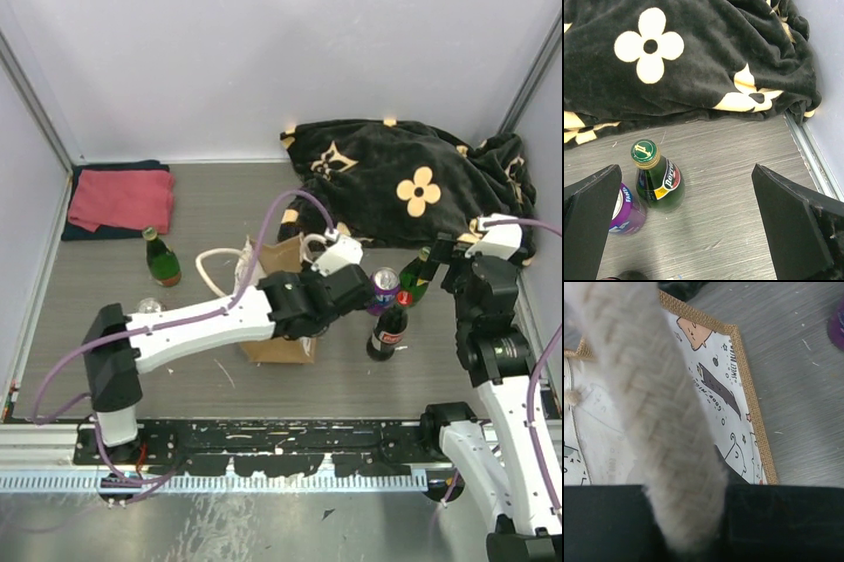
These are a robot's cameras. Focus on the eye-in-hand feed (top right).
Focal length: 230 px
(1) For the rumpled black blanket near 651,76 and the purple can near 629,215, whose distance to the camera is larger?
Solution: rumpled black blanket
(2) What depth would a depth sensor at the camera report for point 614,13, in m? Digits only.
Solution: 0.351
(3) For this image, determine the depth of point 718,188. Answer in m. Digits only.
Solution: 0.390
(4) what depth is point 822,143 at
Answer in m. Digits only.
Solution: 0.469
